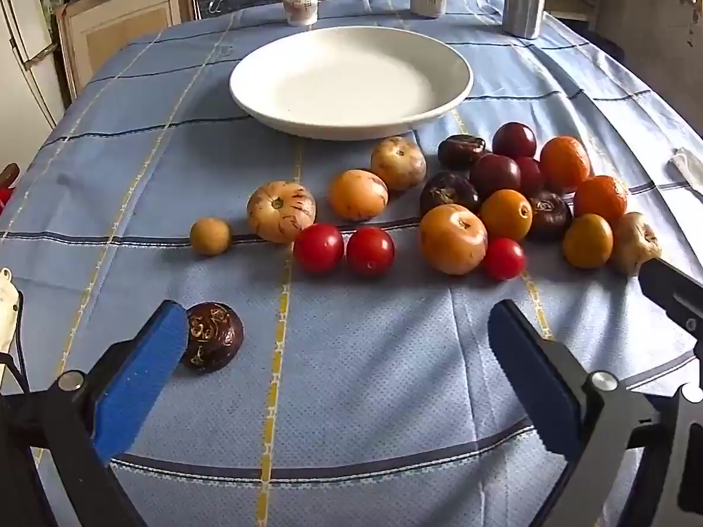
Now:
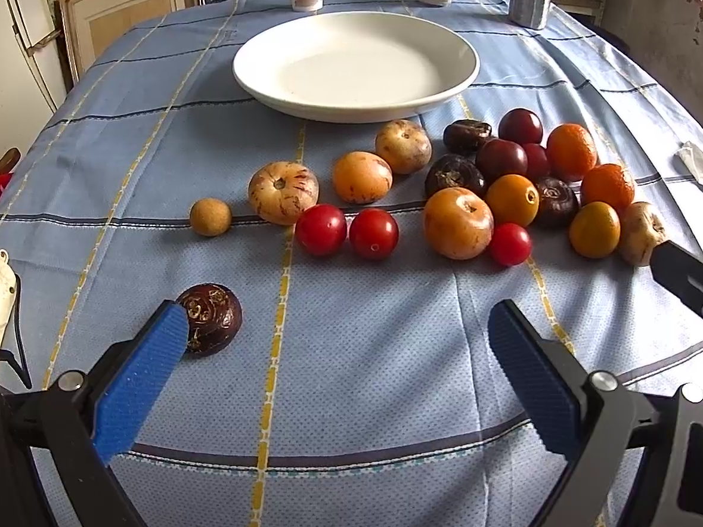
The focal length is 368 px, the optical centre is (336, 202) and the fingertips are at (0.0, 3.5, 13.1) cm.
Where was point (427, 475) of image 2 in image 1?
[425, 484]
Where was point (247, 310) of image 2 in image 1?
[248, 328]
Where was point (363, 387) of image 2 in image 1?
[362, 401]
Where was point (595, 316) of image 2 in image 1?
[589, 326]
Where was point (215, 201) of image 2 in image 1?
[215, 220]
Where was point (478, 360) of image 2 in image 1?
[473, 373]
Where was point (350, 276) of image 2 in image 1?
[347, 293]
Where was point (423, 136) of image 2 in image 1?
[418, 153]
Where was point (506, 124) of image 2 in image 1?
[500, 138]
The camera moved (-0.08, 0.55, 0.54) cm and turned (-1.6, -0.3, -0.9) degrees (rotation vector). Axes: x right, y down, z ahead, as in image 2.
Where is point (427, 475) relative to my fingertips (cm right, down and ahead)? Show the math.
In image 1: (425, 484)
Lens distortion: too large to triangulate
Depth ~ 12.3 cm
Right of the camera ~ 3.9 cm
Down from the camera ~ 11.8 cm
From the fingertips = (right, down, depth) - fingertips = (3.9, 11.8, 12.3) - (0.0, 3.5, 13.1) = (3.9, 8.3, -0.8) cm
Between the fingers? no
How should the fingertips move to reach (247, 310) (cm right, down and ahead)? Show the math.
In image 1: (248, 328)
Lens distortion: small
Without the rotation = (248, 328) rotated by (1.6, 0.3, 0.9) degrees = (249, 315)
Parallax in y = 315 - 310 = 5 px, too small to triangulate
Depth ~ 20.2 cm
Right of the camera ~ -5.2 cm
Down from the camera ~ 6.3 cm
From the fingertips = (right, down, depth) - fingertips = (-5.2, 6.3, 20.2) - (0.0, 3.5, 13.1) = (-5.2, 2.8, 7.1) cm
Between the fingers? no
